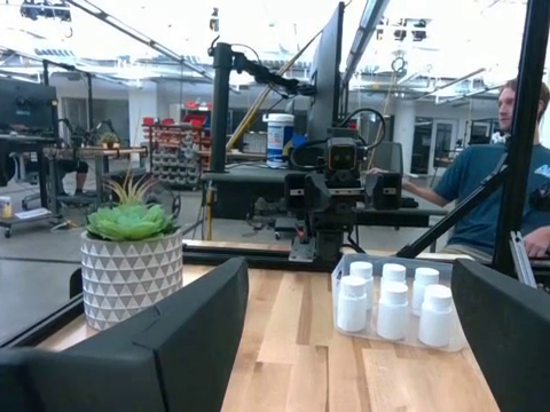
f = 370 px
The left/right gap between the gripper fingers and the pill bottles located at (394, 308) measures 9.6 centimeters to the right.
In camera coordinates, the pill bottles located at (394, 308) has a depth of 52.1 centimeters.
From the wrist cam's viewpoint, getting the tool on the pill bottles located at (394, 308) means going down.
